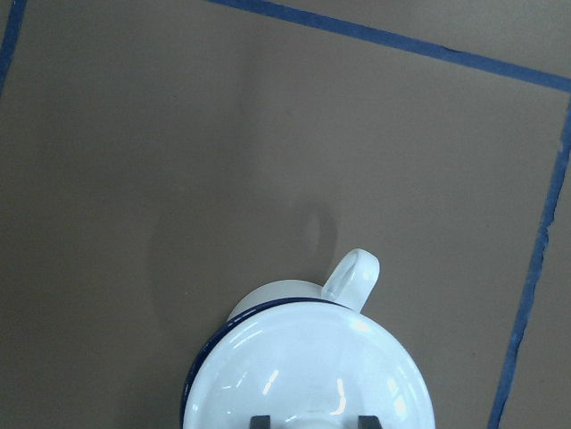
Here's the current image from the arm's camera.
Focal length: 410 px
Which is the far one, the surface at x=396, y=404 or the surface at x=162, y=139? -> surface at x=162, y=139
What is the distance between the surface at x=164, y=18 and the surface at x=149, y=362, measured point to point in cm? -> 24.2
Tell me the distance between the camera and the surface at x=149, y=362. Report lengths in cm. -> 29.2
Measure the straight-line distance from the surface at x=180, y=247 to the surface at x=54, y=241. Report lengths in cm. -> 8.7
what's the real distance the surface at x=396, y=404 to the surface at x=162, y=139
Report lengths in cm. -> 22.0
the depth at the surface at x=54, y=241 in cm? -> 28.9
